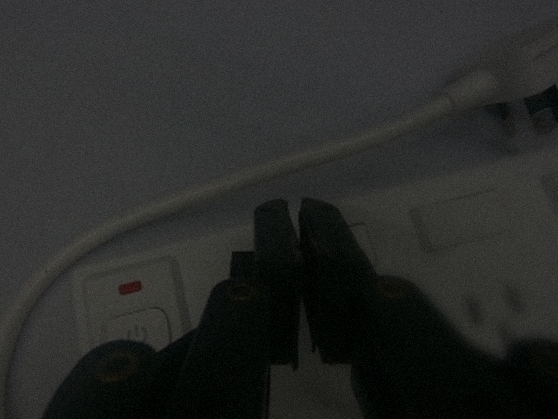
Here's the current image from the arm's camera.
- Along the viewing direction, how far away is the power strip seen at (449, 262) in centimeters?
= 11.6
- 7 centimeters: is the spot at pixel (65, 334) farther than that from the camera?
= yes
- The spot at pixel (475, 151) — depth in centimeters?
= 15.3
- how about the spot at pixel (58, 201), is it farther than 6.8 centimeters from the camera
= yes
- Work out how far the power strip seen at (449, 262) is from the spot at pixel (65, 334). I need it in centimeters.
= 13.0
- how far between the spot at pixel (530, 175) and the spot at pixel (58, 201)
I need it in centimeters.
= 16.7
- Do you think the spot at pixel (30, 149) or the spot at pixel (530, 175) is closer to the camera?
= spot at pixel (530, 175)
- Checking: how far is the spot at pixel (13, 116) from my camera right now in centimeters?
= 15.1
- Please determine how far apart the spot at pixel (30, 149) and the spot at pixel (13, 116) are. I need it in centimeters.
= 1.8
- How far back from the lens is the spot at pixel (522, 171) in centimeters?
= 12.5
